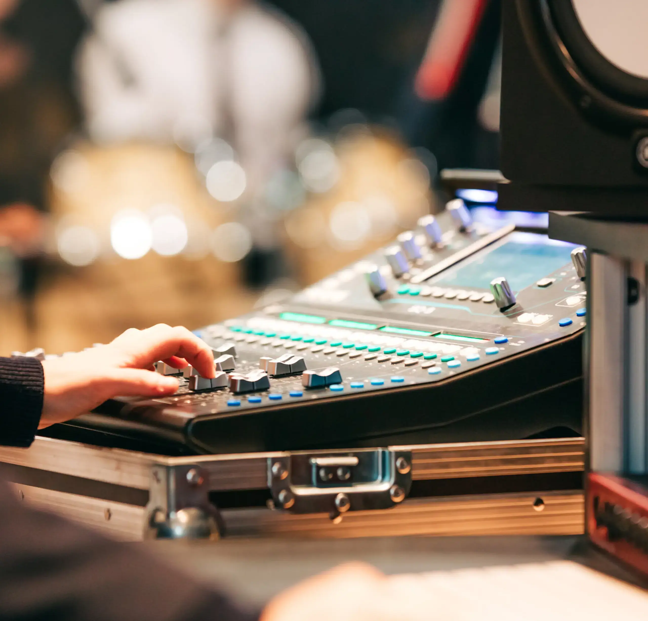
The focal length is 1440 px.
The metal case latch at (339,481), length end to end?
Probably 4.1 in.
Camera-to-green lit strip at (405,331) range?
Approximately 48.0 in.
